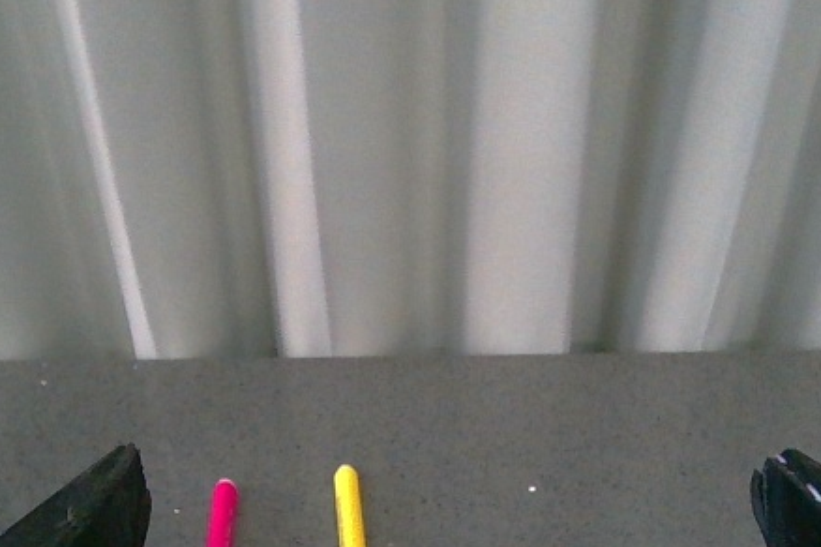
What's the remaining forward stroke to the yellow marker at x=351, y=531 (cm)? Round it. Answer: Approximately 25 centimeters.
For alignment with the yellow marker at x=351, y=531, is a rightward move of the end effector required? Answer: No.
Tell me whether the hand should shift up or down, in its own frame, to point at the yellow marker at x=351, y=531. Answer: Down.
